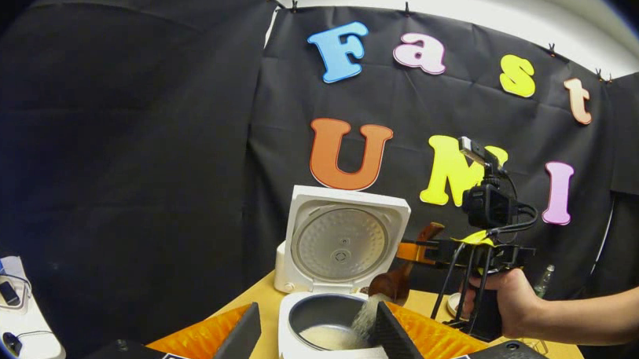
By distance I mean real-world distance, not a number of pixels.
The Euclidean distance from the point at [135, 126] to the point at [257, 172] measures 0.520 metres.
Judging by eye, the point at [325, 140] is 0.943 metres from the camera.
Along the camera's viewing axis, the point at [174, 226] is 0.742 metres out.
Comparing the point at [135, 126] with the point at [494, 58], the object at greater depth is the point at [494, 58].
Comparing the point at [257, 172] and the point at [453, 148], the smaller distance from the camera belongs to the point at [453, 148].
